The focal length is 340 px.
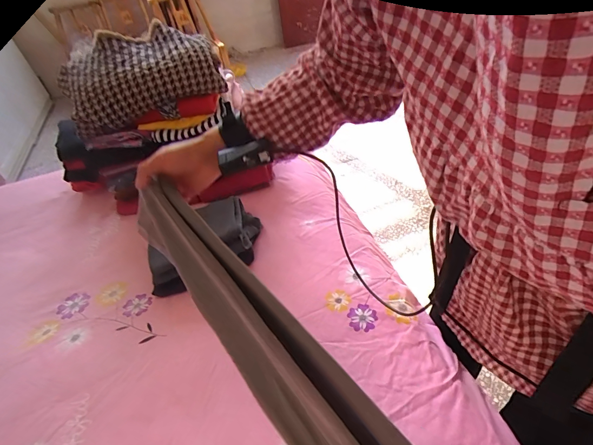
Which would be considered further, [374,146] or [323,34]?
[374,146]

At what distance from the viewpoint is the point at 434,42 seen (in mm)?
222

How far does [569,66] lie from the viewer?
11.4cm

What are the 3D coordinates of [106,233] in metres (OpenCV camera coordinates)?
(-0.518, 0.029, 0.926)

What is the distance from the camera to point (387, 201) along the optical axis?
1673mm

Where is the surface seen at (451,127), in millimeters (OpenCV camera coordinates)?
(107, -66, 234)

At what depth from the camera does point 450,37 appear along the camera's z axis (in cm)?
21.0

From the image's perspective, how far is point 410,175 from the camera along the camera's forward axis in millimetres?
1757

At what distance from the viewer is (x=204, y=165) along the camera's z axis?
46.8 cm

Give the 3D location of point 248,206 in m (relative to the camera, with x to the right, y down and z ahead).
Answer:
(-0.128, -0.042, 0.895)

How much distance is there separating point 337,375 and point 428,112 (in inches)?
11.76

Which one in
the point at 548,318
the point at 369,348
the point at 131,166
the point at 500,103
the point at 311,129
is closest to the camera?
the point at 500,103

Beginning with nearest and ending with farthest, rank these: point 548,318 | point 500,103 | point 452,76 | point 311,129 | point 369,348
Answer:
point 500,103 < point 452,76 < point 548,318 < point 311,129 < point 369,348

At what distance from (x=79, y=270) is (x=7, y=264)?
0.192m

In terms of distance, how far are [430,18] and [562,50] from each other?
13.0 cm

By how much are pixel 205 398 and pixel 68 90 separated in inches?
30.90

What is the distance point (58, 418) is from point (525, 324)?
729 mm

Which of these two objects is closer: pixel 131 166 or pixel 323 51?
pixel 323 51

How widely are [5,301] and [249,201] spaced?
0.594 metres

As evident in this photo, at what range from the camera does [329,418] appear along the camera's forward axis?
1.119 ft

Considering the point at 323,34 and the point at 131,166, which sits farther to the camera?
the point at 131,166

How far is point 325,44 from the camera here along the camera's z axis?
1.241 ft

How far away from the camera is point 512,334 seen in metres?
0.360
